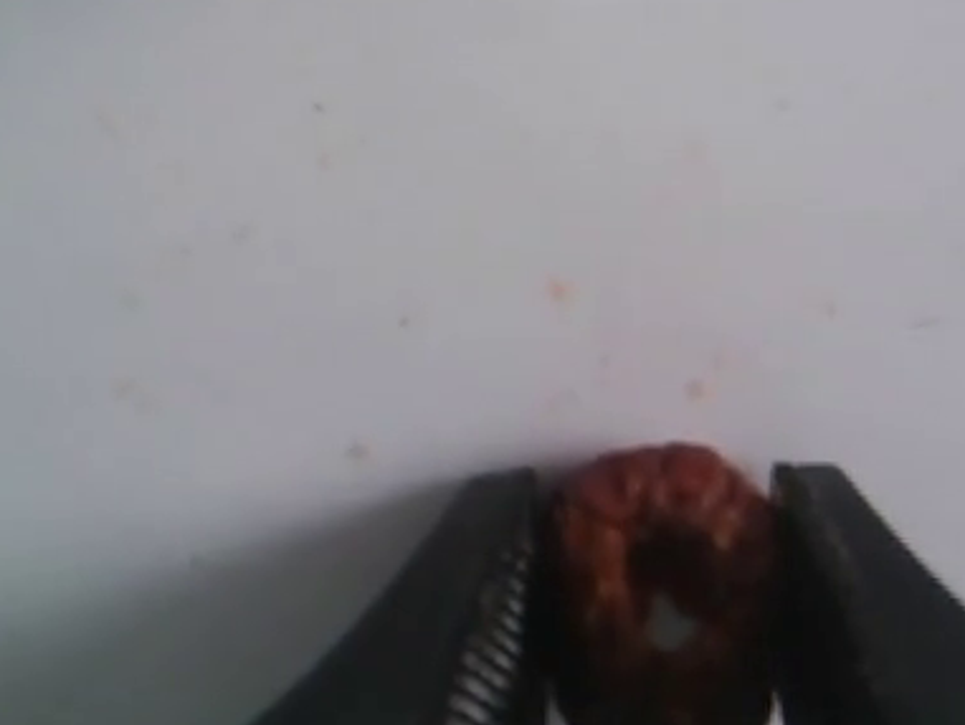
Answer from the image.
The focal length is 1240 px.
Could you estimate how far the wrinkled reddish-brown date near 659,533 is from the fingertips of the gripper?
1.5 cm
